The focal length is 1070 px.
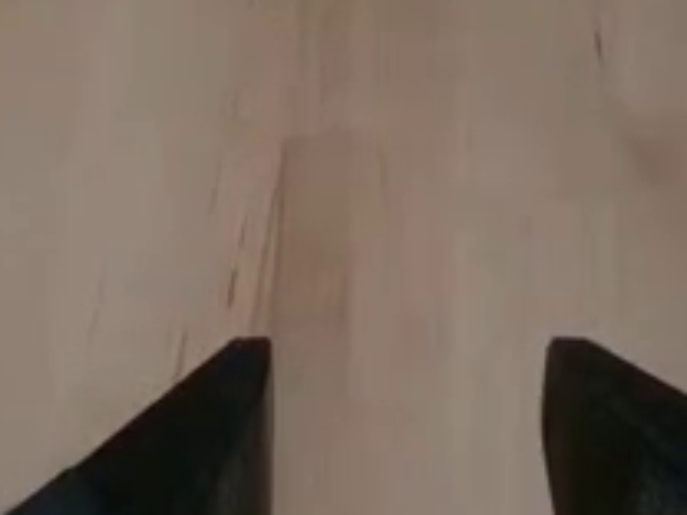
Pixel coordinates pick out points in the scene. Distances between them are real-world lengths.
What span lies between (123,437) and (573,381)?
42 millimetres

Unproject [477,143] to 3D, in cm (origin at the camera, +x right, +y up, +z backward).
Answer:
(3.7, 3.1, -29.3)

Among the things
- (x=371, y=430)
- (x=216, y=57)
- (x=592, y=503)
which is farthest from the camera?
(x=216, y=57)

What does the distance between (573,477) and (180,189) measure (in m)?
0.197

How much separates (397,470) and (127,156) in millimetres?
107

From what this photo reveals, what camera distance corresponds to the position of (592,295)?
0.281 m

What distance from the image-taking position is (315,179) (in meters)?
0.285

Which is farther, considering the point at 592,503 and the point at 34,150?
the point at 34,150

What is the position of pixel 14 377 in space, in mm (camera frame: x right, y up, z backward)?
(-79, -29, -258)

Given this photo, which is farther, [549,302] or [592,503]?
[549,302]

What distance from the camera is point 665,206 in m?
0.292

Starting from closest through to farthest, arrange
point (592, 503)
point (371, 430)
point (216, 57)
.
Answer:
point (592, 503) < point (371, 430) < point (216, 57)

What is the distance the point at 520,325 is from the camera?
276 mm

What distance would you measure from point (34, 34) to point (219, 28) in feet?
0.168

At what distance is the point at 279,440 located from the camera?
0.850ft

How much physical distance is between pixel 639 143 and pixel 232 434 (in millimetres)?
239

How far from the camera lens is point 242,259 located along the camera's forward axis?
0.901 feet

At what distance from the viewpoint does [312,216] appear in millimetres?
281

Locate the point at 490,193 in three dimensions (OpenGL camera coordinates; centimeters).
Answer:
(3.9, 1.8, -28.9)

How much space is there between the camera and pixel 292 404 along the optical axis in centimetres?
26.3

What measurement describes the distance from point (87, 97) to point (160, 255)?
5.1 cm

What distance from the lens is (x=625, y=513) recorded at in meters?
0.087
